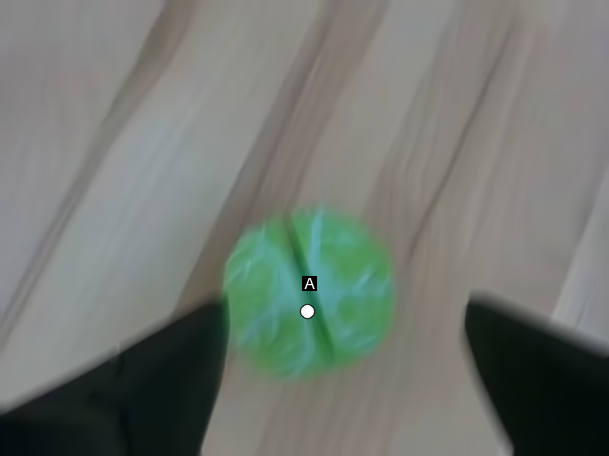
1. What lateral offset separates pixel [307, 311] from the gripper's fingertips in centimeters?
Left: 1.1cm.
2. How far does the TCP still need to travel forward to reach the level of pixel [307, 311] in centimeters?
~0.6cm.
